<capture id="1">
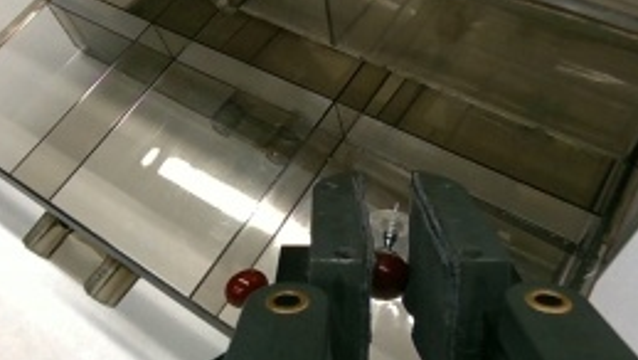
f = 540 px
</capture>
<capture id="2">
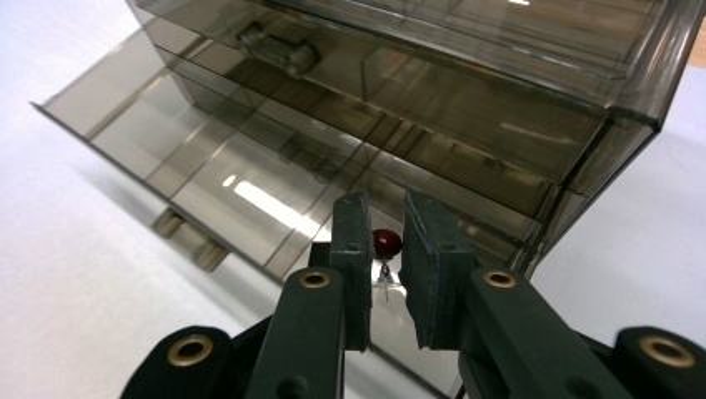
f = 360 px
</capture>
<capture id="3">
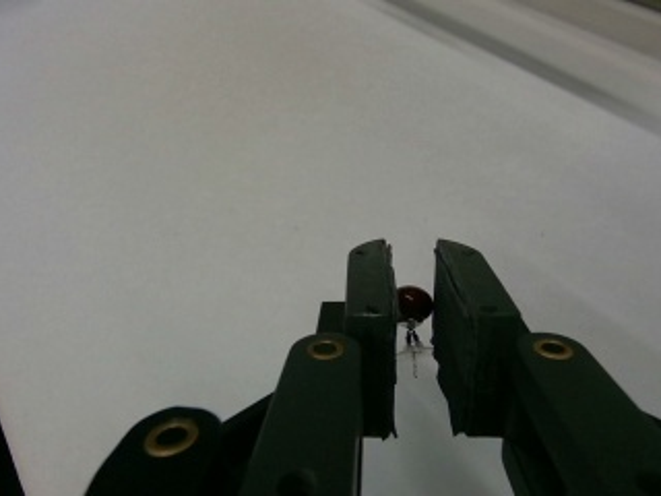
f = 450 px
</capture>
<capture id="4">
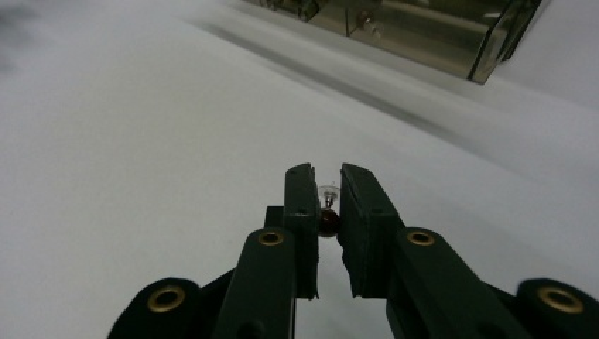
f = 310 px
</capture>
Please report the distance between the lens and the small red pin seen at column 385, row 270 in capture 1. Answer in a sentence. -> The depth is 97 millimetres.
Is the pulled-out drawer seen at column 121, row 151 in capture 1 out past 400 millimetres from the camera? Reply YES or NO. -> NO
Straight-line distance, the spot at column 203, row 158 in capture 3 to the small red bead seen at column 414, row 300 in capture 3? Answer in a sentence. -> I'd say 133 millimetres.
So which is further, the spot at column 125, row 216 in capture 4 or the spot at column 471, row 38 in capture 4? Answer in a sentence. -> The spot at column 125, row 216 in capture 4 is the farther one.
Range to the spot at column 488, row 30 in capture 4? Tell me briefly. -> 126 millimetres.
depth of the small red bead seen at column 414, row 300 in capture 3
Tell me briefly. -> 96 millimetres or so.
